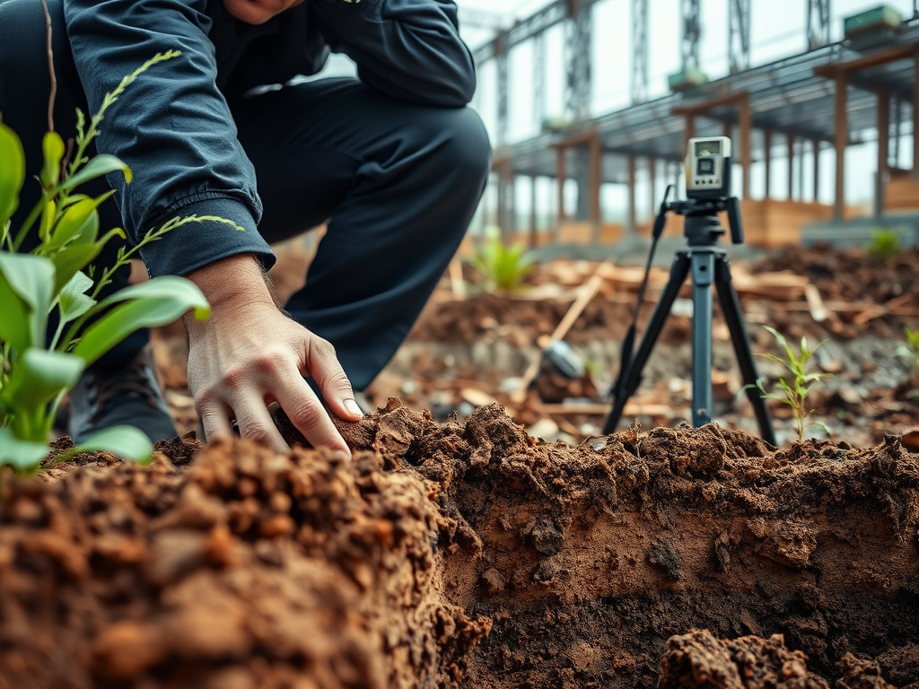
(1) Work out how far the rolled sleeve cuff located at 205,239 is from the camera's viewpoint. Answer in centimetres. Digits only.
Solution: 88.1
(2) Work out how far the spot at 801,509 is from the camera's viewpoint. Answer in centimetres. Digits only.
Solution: 92.9
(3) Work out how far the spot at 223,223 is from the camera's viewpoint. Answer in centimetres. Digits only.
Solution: 88.9
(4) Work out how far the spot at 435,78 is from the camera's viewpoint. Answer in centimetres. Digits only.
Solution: 129.5
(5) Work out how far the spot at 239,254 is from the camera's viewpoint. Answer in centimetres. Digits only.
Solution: 89.1
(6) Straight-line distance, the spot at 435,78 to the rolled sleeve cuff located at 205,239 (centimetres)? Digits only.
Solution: 53.6
